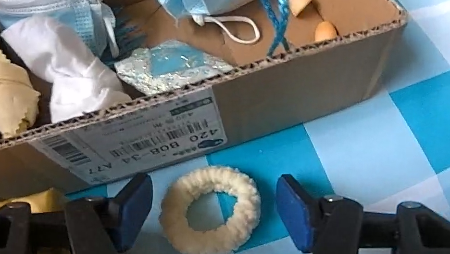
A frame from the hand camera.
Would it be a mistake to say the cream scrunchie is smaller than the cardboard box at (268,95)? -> no
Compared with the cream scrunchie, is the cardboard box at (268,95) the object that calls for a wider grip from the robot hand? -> yes
